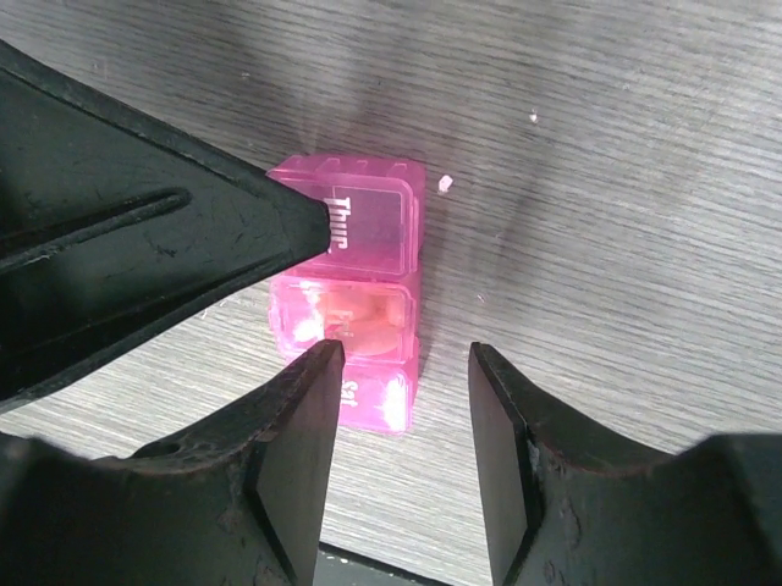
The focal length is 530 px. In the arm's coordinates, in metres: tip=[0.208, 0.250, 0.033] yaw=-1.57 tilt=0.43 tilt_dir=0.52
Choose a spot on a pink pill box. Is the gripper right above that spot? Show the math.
Pink pill box: at (345, 296)
Where the gripper would land: (400, 354)
Error right in the image ~ -0.015 m
Error up in the image ~ 0.017 m
Image right, in the arm's axes = (cos(yaw), sin(yaw)) = (cos(-1.57), sin(-1.57)) = (0.001, -1.000)
Image up, in the arm's axes = (-sin(yaw), cos(yaw)) = (1.000, 0.001)
Move = error right * image right + error up * image up = -0.015 * (0.001, -1.000) + 0.017 * (1.000, 0.001) = (0.017, 0.015) m
Target = tip + move = (0.208, 0.250) + (0.017, 0.015) = (0.225, 0.265) m
Distance to move = sqrt(0.017**2 + 0.015**2) = 0.023 m
Lined up (within 0.02 m)? 0.023 >= 0.02, so no
